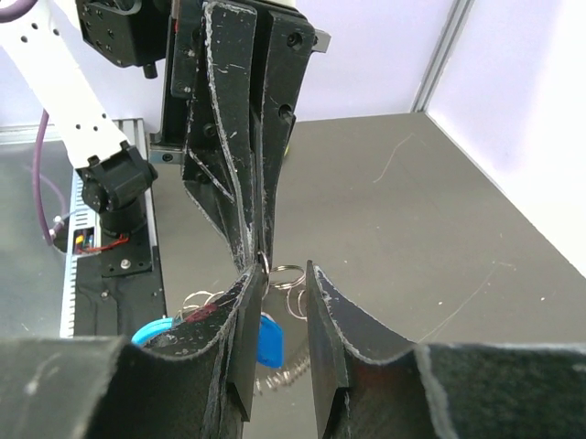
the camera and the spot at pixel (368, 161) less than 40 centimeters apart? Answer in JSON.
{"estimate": false}

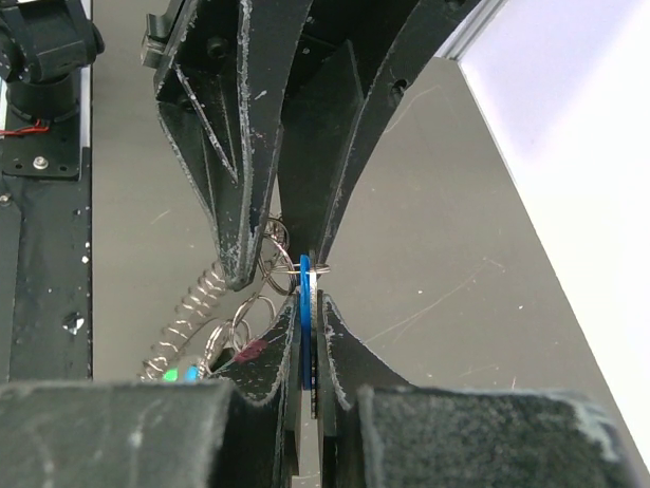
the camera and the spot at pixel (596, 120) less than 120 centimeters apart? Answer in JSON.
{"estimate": true}

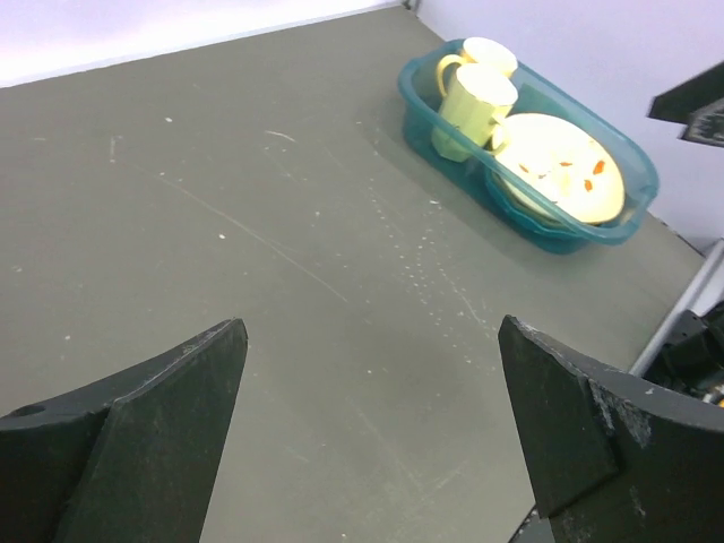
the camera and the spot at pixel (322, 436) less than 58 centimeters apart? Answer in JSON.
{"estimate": true}

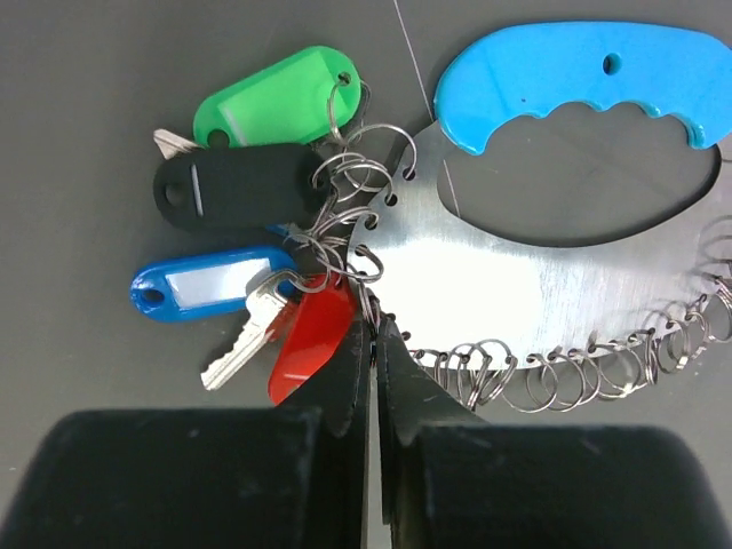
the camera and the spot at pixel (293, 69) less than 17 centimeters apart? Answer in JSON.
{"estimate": true}

